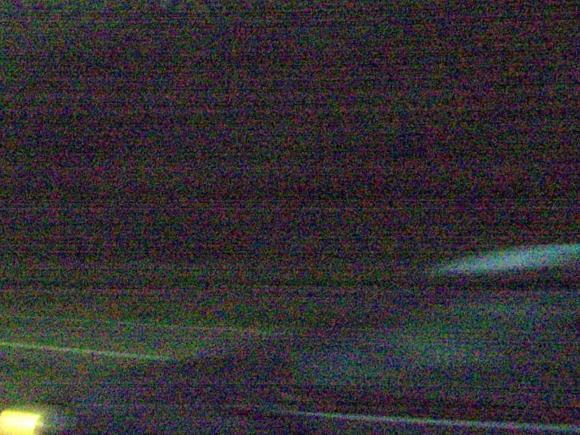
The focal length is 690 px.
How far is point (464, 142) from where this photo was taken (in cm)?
2445

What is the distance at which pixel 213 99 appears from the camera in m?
27.2

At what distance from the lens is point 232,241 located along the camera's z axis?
77.8 ft

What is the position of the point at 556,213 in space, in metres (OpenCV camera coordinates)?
(6.11, -0.07, 17.74)

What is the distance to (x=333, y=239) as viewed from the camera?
23.1m

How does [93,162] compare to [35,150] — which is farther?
[35,150]

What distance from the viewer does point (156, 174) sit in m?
23.8

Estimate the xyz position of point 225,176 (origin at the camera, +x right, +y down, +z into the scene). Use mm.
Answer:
(-2170, -1322, 22797)

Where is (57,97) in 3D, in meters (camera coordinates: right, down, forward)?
(-10.65, -5.37, 30.52)

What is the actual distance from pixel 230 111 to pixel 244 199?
5.74 meters

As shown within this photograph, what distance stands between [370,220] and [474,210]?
3729 mm

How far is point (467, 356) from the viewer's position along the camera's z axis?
3.48m

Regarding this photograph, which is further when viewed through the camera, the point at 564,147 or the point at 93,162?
the point at 93,162

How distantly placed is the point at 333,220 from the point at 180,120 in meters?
7.54

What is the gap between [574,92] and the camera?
21674mm

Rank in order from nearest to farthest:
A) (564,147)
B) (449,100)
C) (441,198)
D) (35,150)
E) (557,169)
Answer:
(564,147) → (557,169) → (441,198) → (449,100) → (35,150)

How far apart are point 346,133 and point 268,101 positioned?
5636 mm

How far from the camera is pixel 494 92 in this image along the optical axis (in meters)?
25.4

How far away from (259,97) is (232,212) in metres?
8.13

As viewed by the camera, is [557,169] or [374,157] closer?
[557,169]

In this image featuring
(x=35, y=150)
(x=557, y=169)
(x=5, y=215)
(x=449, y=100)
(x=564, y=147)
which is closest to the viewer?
(x=564, y=147)

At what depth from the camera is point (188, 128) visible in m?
25.8

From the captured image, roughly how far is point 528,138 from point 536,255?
4.14m
